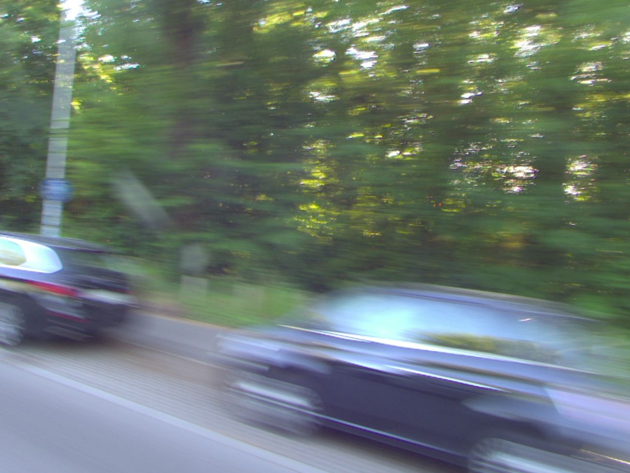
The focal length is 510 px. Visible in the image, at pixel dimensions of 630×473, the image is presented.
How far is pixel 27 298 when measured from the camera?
608 cm

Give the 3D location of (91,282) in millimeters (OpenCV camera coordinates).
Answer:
(-2932, 578, 6390)

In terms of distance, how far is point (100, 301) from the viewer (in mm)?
6482

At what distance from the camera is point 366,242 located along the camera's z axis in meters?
18.5

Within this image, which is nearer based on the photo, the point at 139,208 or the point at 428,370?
the point at 428,370

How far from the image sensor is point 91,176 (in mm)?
11011

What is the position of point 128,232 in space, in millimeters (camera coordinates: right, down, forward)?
(-8197, -173, 21691)

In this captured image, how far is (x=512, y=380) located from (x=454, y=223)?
38.4 ft

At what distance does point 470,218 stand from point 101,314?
11931 millimetres

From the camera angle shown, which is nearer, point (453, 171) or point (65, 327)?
point (65, 327)

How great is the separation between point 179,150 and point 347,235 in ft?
26.6

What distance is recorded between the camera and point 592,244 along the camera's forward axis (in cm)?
1395

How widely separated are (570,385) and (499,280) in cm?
1231

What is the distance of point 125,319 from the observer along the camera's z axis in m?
6.85

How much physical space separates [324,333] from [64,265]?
12.8 feet

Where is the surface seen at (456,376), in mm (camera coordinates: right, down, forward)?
(1069, 1027, 3994)

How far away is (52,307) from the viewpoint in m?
5.99

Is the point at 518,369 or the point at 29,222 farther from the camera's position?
the point at 29,222

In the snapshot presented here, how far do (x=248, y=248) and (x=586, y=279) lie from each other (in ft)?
31.1

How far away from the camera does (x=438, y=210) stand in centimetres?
1559

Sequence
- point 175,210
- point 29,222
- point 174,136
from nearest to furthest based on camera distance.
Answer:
point 175,210
point 174,136
point 29,222

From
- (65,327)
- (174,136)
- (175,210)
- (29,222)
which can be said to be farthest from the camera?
(29,222)

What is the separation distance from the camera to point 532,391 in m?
3.82
